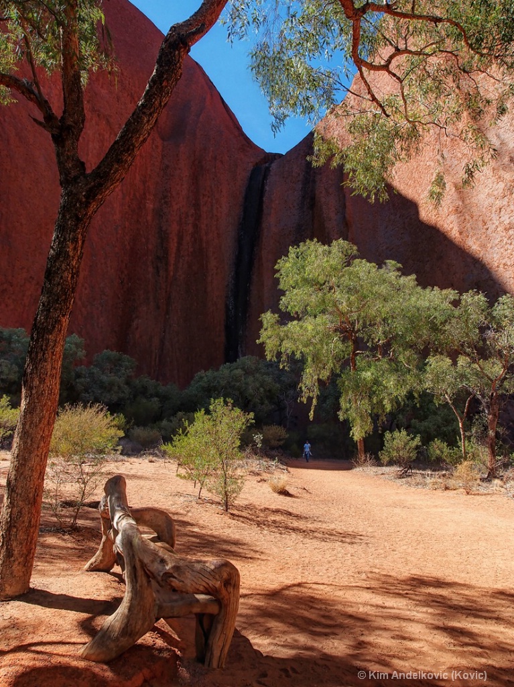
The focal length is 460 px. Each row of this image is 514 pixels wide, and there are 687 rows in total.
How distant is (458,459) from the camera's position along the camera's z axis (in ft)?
48.2

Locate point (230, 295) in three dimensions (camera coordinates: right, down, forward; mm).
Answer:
(-1830, -3271, 31422)

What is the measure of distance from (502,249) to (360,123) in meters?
14.6

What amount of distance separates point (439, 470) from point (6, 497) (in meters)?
14.8

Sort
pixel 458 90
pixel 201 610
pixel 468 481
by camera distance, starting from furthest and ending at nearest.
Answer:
1. pixel 468 481
2. pixel 458 90
3. pixel 201 610

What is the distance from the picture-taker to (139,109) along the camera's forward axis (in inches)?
141

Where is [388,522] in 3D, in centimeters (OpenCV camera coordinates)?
(217, 295, 761)

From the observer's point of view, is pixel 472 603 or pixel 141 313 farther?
pixel 141 313

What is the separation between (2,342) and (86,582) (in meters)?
16.4

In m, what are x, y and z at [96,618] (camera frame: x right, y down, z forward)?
(-0.94, 1.61, 2.70)

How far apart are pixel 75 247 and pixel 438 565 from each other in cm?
510

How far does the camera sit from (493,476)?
40.6 feet

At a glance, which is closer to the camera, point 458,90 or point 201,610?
point 201,610

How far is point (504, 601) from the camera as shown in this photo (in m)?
4.08

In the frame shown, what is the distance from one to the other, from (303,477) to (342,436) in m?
10.4

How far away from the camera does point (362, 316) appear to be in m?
15.4

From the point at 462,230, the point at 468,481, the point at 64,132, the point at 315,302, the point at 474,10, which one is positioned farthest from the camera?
the point at 462,230

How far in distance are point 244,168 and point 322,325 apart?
2266 cm

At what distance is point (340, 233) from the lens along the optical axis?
28.5 m

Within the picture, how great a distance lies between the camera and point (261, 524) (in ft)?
22.3

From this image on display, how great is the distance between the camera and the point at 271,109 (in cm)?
728

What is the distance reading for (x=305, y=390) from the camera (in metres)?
16.1

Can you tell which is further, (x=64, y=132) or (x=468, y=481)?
(x=468, y=481)
